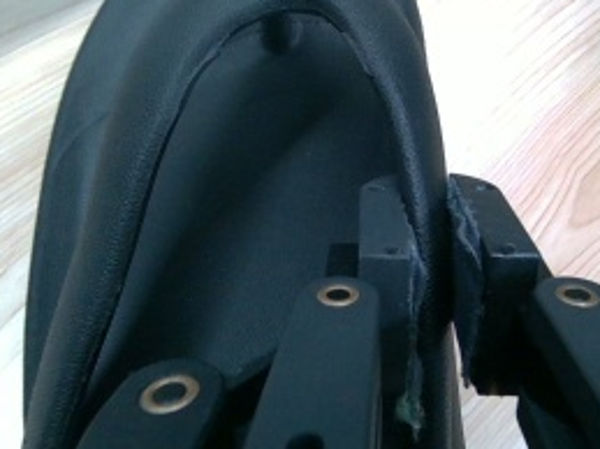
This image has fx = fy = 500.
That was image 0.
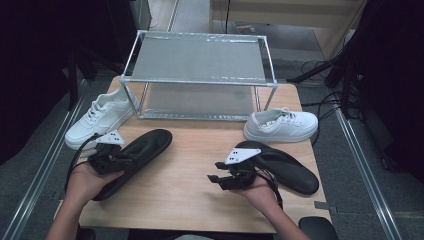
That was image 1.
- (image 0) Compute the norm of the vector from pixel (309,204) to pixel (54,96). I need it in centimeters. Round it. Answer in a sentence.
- The segment joining pixel (309,204) and pixel (54,96) has a length of 14 centimetres.
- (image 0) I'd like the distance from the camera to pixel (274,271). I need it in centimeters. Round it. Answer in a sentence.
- Pixel (274,271) sits 13 centimetres from the camera.
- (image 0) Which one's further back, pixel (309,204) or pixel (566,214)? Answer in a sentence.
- Comparing pixel (566,214) and pixel (309,204), the more distant object is pixel (566,214).
